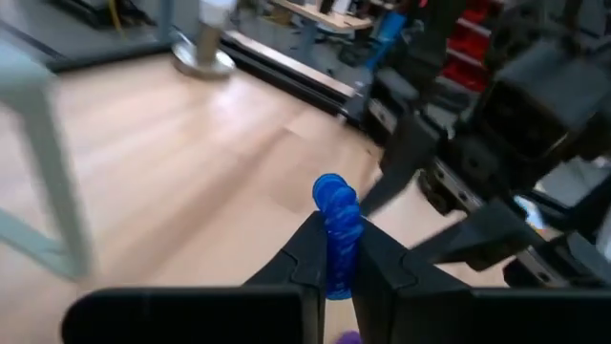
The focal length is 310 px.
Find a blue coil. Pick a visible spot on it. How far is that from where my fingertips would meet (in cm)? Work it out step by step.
Where the fingertips would meet: pixel (336, 228), depth: about 11.0 cm
Blue coil: pixel (336, 199), depth: about 9.6 cm
Forward = object depth - fingertip depth = 9.6 - 11.0 = -1.4 cm
Right of the fingertips: about -0.1 cm
Down from the fingertips: about -1.1 cm
Total distance = sqrt(forward^2 + right^2 + down^2) = sqrt((-1.4)^2 + (-0.1)^2 + (-1.1)^2) = 1.8 cm
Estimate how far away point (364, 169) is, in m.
0.45
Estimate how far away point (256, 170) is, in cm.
36.6
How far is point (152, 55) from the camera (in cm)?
50.4
